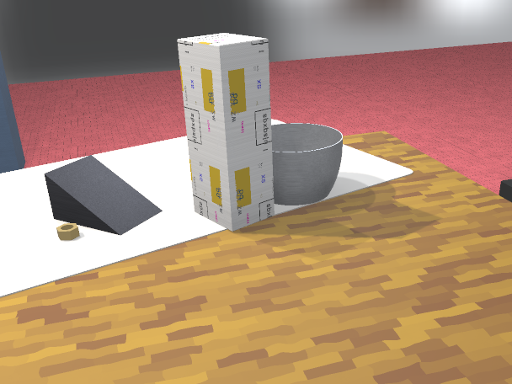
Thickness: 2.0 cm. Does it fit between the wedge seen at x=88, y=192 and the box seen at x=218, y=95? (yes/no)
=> yes
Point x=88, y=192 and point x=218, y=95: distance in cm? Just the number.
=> 18.7
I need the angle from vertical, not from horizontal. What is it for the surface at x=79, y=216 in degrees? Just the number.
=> 0
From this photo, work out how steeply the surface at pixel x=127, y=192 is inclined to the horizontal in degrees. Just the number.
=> 29
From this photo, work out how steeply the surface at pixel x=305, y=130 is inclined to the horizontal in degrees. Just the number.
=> 89
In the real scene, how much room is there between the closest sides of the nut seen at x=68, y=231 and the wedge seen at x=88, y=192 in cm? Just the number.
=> 1.3
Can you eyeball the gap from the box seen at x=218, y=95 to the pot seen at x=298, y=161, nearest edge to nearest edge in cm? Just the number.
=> 0.5
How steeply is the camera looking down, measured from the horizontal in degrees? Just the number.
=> 22
